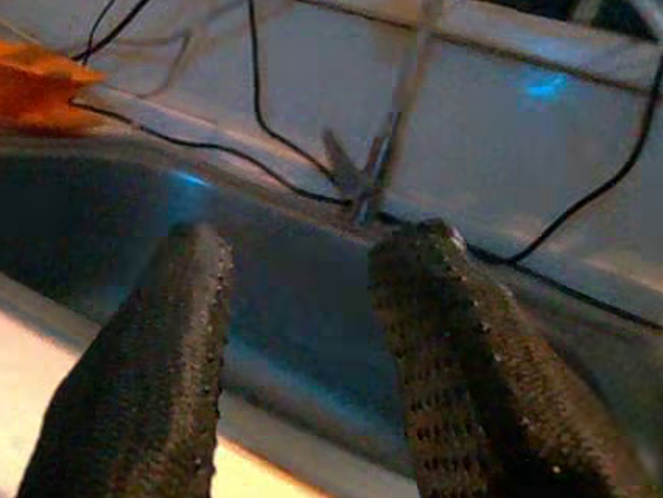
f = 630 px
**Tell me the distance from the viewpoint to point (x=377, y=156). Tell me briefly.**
Maybe 0.604 m.

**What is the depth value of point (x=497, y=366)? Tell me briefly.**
Its depth is about 0.069 m.

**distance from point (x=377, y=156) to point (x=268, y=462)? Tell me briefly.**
I'd say 0.435 m.

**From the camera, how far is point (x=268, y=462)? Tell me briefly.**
0.204 m, roughly.

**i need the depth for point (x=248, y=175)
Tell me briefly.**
Looks like 0.682 m.

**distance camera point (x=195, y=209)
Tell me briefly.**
Around 0.604 m.

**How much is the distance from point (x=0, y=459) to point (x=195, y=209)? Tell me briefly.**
They're about 0.453 m apart.

